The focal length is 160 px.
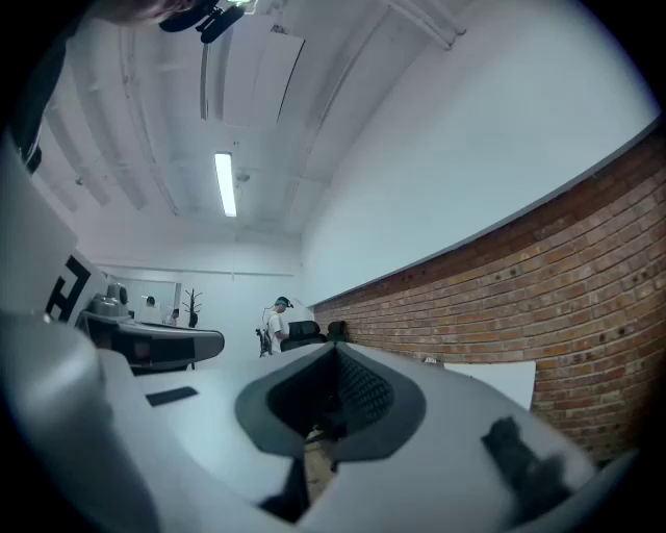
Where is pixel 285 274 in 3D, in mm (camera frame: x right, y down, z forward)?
(-1091, 178, 3317)

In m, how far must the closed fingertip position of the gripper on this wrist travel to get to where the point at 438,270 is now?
1.051

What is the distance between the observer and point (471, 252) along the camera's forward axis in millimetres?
722

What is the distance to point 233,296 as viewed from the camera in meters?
2.728

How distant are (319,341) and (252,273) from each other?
2259mm

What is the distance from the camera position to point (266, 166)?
1908 mm

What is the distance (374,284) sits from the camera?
1.503 m

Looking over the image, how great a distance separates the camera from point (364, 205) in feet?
4.735

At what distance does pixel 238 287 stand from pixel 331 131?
3.036 m

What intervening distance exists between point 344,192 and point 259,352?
3.080 m

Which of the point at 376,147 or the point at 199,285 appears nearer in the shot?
the point at 376,147

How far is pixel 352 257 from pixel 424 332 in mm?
961

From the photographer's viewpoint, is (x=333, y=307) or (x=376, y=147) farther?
(x=333, y=307)

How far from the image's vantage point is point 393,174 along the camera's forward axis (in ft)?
3.574

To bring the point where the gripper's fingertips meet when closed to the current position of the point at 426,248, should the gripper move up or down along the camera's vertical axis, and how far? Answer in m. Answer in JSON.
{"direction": "up", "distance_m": 0.160}

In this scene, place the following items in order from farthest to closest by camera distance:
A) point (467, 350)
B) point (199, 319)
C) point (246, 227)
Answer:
point (246, 227) → point (199, 319) → point (467, 350)

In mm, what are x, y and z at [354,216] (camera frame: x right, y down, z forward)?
(192, -525, 1600)

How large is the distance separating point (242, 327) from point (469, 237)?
3402 mm

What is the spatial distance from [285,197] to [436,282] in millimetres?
2577

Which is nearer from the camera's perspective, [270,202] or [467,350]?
[467,350]

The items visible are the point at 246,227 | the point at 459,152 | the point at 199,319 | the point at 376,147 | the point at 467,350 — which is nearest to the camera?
the point at 459,152

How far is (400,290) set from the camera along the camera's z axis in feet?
3.958

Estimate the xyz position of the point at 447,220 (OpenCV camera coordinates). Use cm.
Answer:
(60.9, -25.0, 73.5)

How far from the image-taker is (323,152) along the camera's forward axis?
5.837 feet

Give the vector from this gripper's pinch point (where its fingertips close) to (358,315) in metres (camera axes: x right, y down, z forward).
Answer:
(0.261, 0.510, 1.615)

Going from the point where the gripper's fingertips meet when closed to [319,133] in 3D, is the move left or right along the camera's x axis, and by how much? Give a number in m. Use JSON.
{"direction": "left", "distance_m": 0.182}

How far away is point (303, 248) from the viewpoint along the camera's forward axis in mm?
3468
